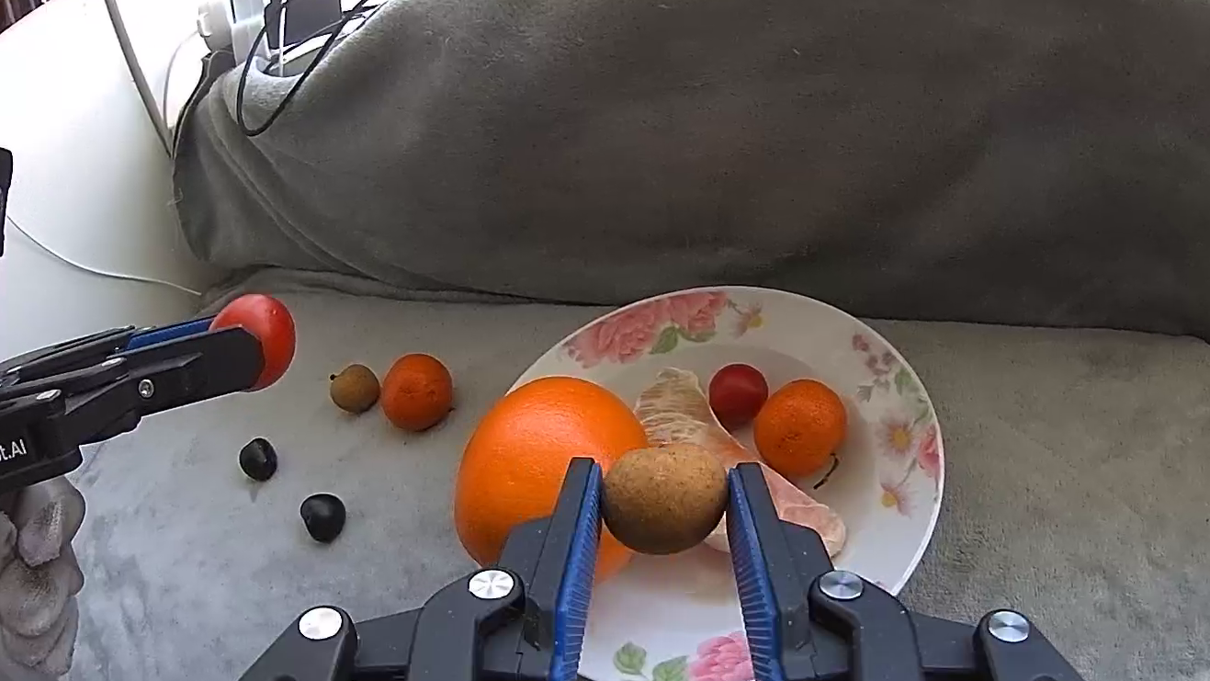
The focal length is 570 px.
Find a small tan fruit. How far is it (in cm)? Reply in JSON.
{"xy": [661, 493], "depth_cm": 11.3}
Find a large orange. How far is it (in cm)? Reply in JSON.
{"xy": [544, 423], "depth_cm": 16.6}
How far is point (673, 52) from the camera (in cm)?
21.1
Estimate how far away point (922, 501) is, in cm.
16.7
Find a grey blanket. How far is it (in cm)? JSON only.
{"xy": [876, 112], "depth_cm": 20.3}
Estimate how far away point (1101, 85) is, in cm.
15.3
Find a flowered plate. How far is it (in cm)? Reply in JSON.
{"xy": [666, 618], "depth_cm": 17.3}
